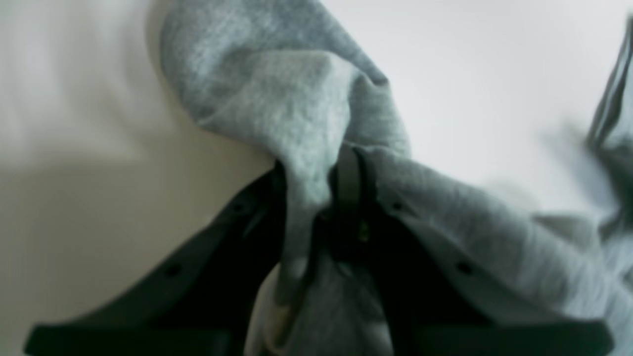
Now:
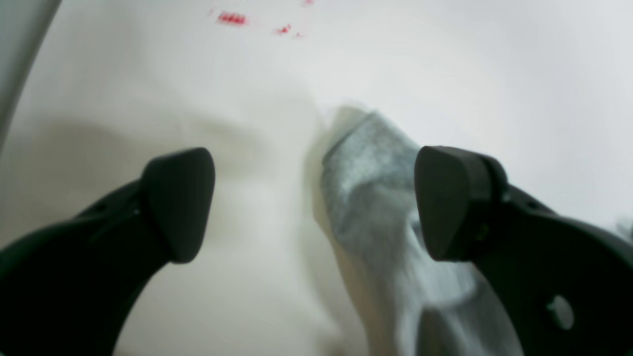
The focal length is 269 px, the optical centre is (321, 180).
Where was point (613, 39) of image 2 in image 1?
out of view
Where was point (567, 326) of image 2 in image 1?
on the gripper
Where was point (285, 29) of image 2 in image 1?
out of view
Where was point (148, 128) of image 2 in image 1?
out of view
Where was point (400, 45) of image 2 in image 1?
out of view
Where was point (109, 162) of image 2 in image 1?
out of view
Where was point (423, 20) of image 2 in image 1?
out of view
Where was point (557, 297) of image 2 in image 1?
on the gripper
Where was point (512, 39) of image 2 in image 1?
out of view
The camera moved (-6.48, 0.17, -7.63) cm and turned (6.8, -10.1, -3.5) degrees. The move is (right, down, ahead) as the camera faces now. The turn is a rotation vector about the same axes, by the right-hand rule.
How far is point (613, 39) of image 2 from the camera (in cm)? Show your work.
Match in image 1: out of view, so can't triangulate
Depth ≈ 20.1 cm
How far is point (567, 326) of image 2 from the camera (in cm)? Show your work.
Match in image 1: it moves with the camera, so can't triangulate
Depth ≈ 5.2 cm
